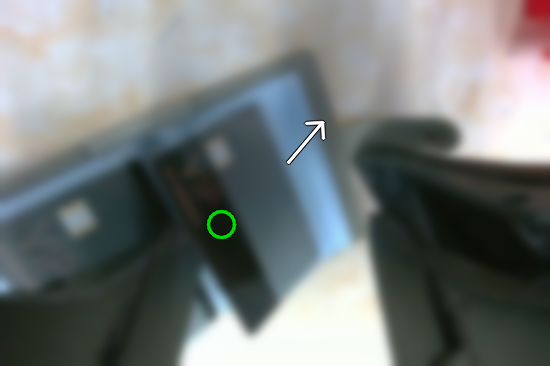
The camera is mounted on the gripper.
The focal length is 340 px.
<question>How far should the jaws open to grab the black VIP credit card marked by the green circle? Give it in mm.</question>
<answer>48 mm.</answer>
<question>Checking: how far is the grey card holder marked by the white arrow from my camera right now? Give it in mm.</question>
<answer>152 mm.</answer>
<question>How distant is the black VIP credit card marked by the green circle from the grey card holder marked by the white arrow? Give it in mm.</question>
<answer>63 mm.</answer>
